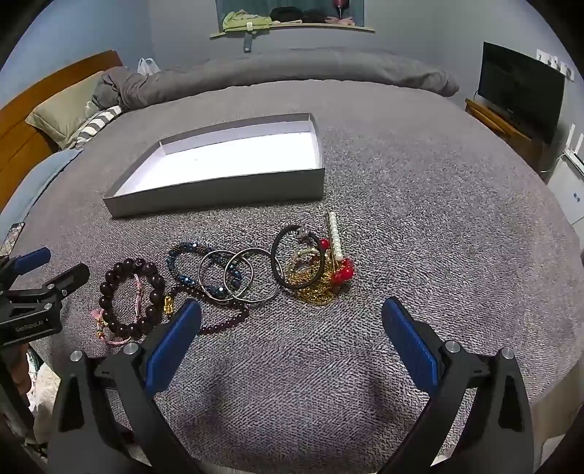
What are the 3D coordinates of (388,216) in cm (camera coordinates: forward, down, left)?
(20.2, -2.2, -9.6)

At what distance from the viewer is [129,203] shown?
0.736 feet

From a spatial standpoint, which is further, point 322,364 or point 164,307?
point 164,307

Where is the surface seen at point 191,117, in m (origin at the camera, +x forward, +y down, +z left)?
(0.508, -0.335, 0.268)

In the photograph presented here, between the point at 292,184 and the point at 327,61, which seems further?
the point at 327,61

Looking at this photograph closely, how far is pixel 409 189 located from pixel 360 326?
164mm

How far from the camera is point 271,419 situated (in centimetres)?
11.7

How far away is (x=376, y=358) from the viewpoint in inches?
5.43

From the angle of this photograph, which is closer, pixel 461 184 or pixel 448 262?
pixel 448 262

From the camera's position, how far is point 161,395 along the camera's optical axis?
126mm

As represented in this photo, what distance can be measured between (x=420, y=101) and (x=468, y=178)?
1.511 ft

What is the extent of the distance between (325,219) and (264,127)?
22.7 cm

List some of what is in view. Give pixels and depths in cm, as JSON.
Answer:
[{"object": "open box", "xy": [219, 193], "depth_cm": 21.7}, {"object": "grey bed cover", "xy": [420, 175], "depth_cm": 24.1}]

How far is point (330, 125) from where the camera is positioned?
365 millimetres

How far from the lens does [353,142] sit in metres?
0.310

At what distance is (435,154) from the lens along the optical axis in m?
0.280

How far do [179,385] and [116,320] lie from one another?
0.319 feet

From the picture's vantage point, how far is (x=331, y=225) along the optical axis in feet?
0.633
